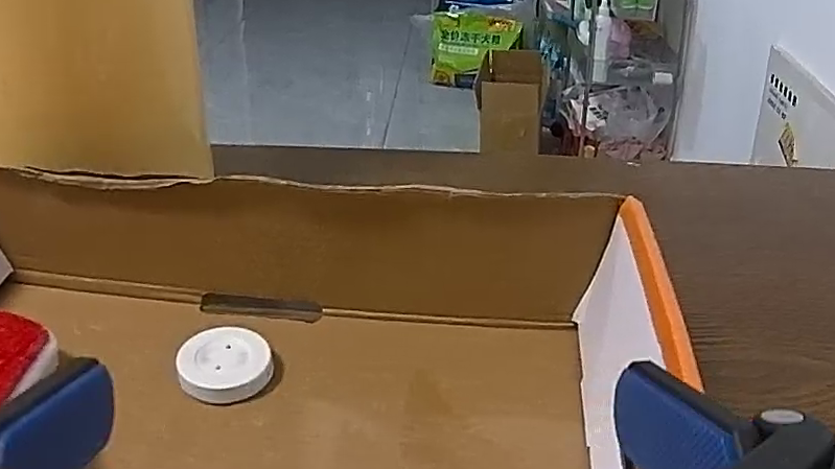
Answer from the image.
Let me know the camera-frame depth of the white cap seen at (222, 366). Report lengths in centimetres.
31.2cm
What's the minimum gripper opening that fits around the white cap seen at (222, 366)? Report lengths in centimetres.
4.0cm
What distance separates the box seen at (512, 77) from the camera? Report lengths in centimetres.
205.7cm
